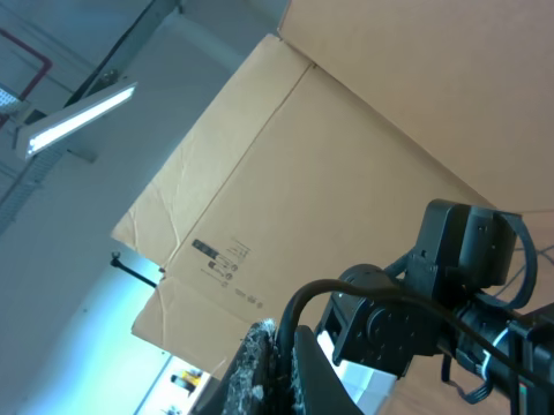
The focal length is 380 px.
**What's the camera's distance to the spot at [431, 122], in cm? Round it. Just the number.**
84

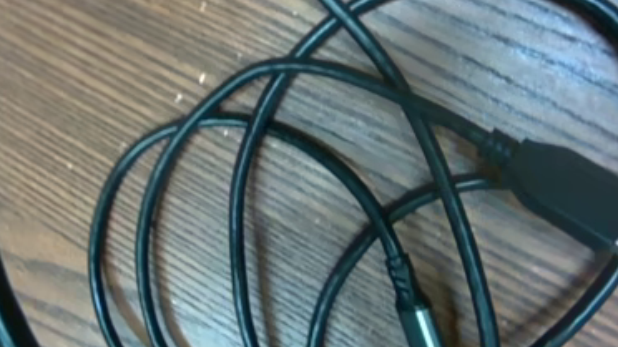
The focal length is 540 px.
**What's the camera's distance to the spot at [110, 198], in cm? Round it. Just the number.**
19

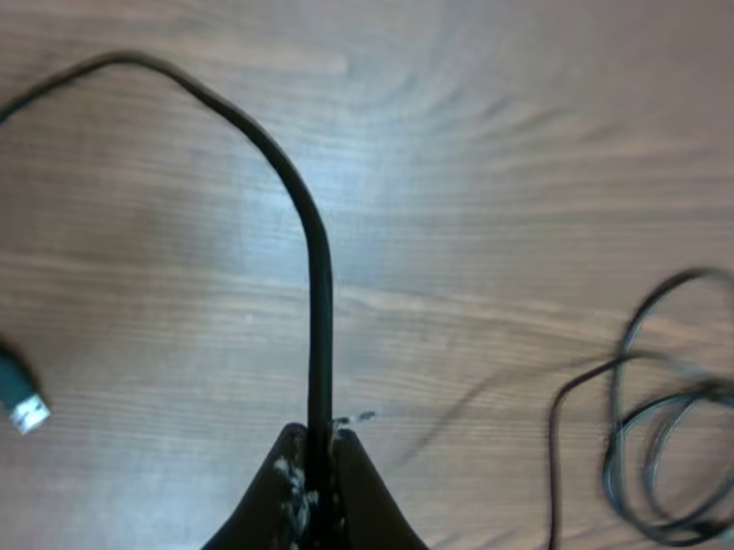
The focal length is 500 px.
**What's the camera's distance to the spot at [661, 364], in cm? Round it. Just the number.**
37

